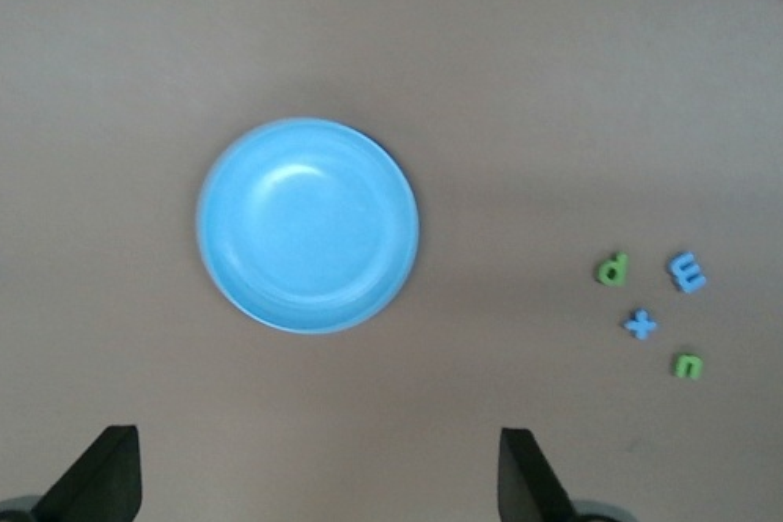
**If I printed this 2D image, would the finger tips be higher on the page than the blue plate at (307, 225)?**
no

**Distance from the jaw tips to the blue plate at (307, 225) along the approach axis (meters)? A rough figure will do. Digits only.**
0.42

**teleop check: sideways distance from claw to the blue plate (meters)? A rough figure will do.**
0.04 to the left

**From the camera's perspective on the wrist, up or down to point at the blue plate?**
up

